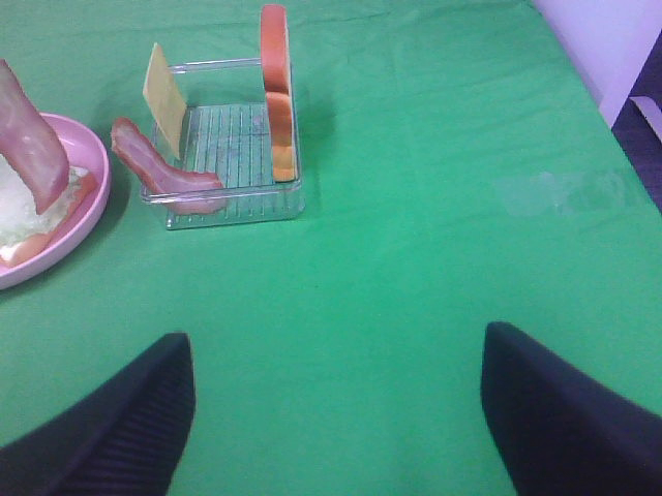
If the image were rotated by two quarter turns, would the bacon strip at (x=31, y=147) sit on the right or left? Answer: right
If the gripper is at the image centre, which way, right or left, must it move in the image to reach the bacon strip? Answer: left
